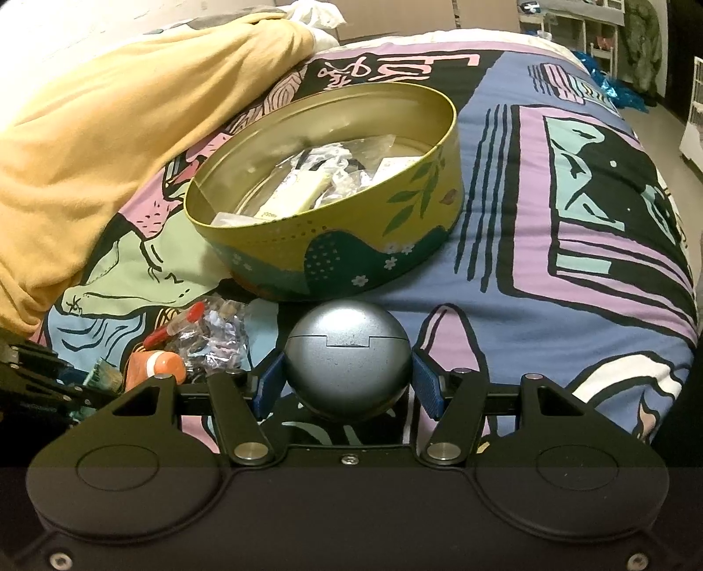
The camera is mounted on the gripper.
How far would I have to move to get from the spot at (453, 332) to the spot at (379, 292) in a straight line in cm? Tell me briefly. Best guess: 6.4 centimeters.
Calculate the distance from the spot at (539, 255) to the spot at (357, 476). Use cm. Answer in a sentence. It comes to 23.5 centimeters.
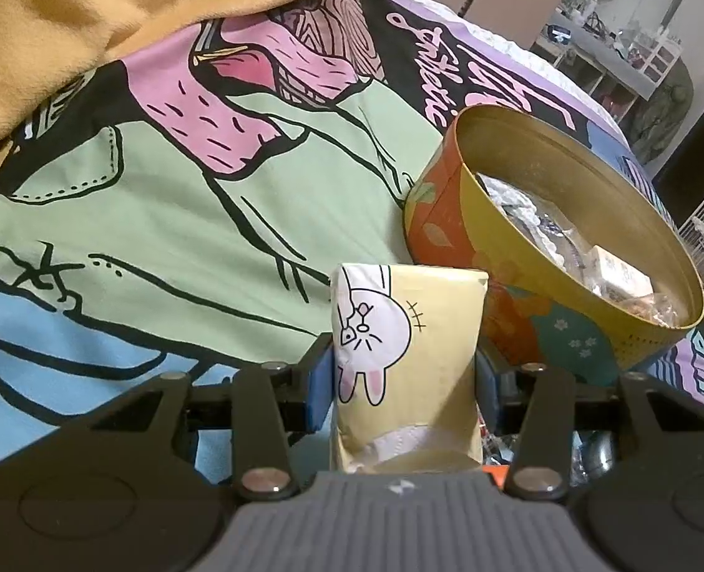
How far would I have to move to get from the spot at (15, 153) to the spot at (298, 121) in a straight line in cm? Tell me briefly. Best guess: 23.3 centimeters.
Calculate the distance from the spot at (189, 106) to the spot at (392, 192). Use cm. Answer in a sentence. It comes to 17.9 centimeters.
